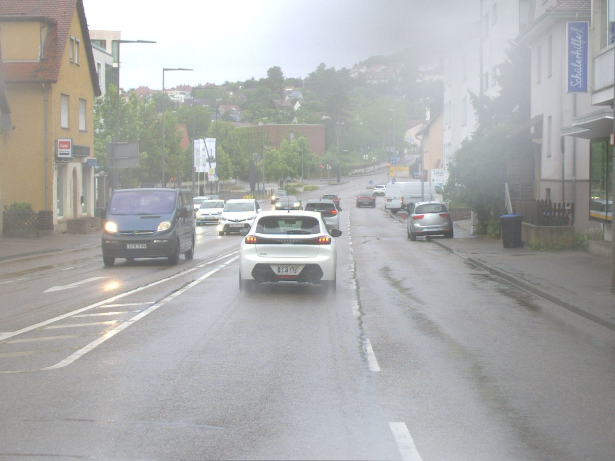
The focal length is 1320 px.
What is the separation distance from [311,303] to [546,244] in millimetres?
20778

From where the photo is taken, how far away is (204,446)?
8596 mm

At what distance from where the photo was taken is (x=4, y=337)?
15.4m

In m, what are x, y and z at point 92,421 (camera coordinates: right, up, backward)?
(-1.58, -1.39, -9.67)

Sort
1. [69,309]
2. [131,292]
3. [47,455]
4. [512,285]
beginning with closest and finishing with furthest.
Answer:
[47,455], [69,309], [131,292], [512,285]

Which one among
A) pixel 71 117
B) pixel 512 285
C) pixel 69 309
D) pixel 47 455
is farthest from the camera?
pixel 71 117

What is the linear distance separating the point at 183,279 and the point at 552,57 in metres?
27.3

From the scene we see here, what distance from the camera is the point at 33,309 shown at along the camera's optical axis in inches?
760

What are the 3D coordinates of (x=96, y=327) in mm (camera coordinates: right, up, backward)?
(-2703, -1235, -16820)

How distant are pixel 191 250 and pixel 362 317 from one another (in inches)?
584

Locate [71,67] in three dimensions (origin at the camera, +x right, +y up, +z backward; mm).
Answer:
(-9843, 6771, -54666)

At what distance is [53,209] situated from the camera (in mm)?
54677

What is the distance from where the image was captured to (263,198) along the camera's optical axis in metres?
61.5

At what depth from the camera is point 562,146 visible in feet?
157

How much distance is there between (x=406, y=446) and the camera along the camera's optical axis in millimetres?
8777

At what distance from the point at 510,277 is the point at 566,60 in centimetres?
1871

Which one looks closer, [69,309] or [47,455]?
[47,455]

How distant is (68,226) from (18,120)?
488 centimetres

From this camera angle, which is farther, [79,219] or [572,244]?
[79,219]

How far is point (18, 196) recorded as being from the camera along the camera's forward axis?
179 feet

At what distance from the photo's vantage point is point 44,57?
180 ft

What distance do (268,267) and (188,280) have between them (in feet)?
18.6
